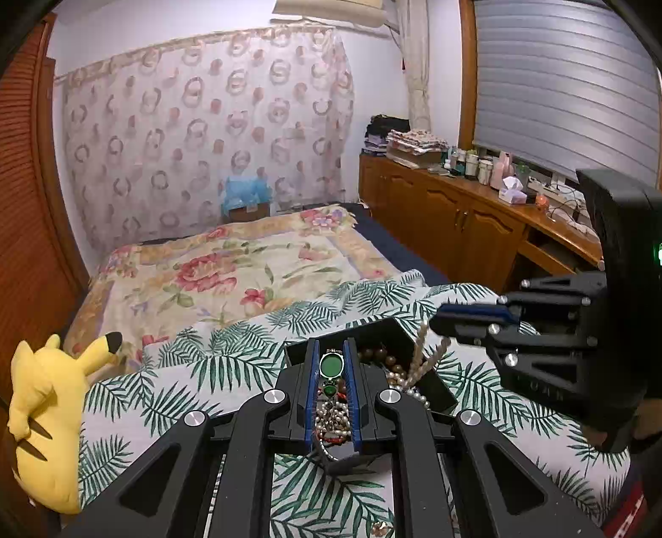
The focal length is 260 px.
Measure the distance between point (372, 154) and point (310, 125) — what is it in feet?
1.868

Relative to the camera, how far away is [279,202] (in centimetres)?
202.8

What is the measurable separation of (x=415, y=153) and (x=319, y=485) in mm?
1735

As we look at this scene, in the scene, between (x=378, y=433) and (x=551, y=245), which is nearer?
(x=378, y=433)

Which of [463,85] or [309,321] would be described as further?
[463,85]

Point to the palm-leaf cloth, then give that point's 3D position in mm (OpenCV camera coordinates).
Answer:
(171, 396), at (-191, 149, 242)

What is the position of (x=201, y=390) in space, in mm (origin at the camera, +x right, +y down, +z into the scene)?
(-154, 141, 255)

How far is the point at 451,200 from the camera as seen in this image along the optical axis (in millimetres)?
1367

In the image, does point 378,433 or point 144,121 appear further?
point 144,121

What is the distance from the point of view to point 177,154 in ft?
4.946

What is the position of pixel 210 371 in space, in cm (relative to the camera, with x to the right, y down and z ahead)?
(-15.0, 12.4, 27.9)

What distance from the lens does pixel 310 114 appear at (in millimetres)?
1754

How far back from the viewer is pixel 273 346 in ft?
1.047

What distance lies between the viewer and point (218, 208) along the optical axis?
1.852 meters

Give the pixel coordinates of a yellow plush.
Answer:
(44, 413)

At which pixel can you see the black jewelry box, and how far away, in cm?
(435, 394), 22.2 cm

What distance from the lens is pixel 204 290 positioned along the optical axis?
2.863 feet

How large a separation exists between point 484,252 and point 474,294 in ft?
3.295

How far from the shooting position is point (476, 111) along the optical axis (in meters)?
1.415

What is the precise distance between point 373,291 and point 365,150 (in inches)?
70.86
